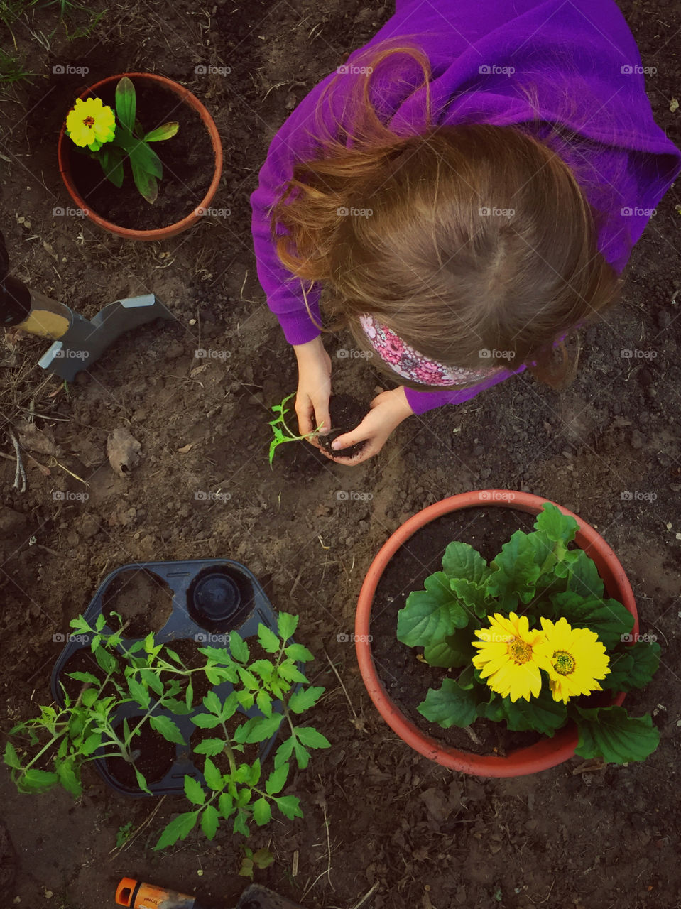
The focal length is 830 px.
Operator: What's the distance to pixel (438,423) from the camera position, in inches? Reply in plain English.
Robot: Roughly 33.2 inches.
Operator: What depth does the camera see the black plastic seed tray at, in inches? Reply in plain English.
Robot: The black plastic seed tray sits about 30.3 inches away.
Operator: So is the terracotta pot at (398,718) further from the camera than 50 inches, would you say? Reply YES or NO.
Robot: NO.
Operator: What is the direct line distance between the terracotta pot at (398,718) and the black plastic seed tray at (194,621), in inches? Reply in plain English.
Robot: It comes to 8.2 inches.
